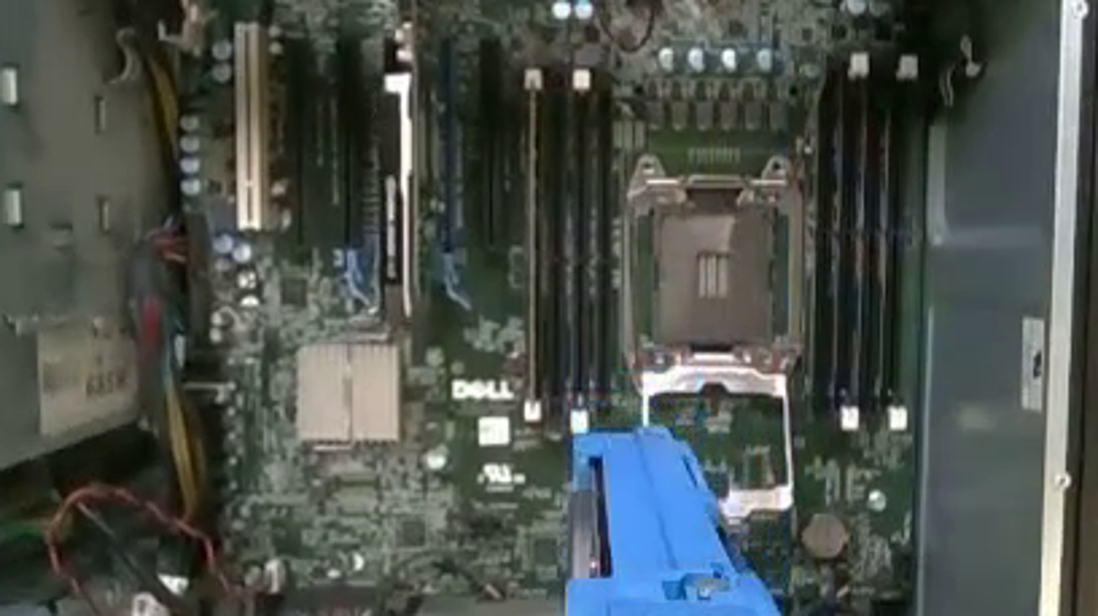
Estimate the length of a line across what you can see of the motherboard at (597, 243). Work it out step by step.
Real span: about 30.9 cm
Edge pixels: (203, 243), (916, 243)
Span in the image = 916 - 203 = 713 px
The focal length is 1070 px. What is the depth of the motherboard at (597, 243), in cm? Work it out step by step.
Distance = focal length * real span / span in the image = 1070 * 30.9 / 713 = 46.4 cm
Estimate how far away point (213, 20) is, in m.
0.457
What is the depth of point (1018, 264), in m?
0.371
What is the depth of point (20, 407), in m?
0.353
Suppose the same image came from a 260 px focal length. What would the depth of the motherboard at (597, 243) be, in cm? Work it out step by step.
Distance = focal length * real span / span in the image = 260 * 30.9 / 713 = 11.3 cm
